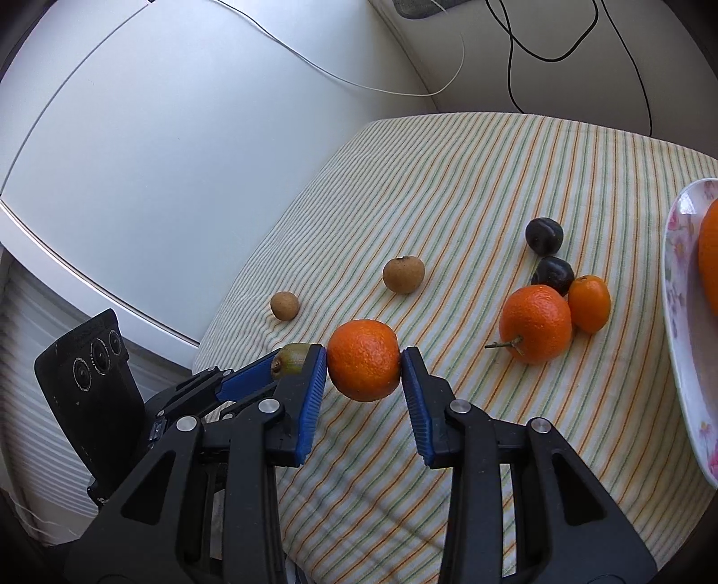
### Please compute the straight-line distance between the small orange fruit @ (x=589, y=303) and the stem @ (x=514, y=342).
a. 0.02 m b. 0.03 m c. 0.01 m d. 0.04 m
d

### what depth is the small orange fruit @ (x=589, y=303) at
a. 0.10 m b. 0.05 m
a

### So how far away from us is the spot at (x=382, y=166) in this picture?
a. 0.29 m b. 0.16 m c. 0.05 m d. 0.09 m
a

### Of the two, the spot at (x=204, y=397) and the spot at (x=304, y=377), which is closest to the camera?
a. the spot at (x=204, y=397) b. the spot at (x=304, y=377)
b

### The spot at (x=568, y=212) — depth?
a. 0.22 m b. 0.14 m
b

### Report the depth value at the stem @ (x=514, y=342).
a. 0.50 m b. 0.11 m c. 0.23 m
b

